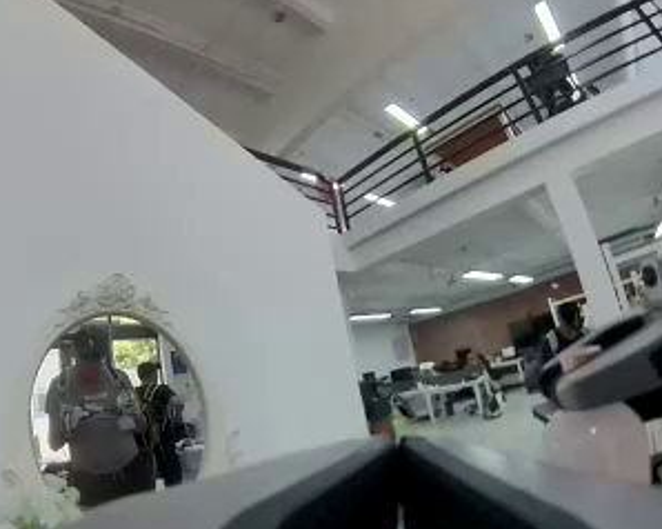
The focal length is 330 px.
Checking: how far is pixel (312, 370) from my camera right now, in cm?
~135.5 cm
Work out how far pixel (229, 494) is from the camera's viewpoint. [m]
~0.071 m
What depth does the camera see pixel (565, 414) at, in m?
~0.178 m
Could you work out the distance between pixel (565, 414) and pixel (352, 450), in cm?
~17.7 cm
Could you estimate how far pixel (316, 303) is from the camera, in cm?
~151.8 cm
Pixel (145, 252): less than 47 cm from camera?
No
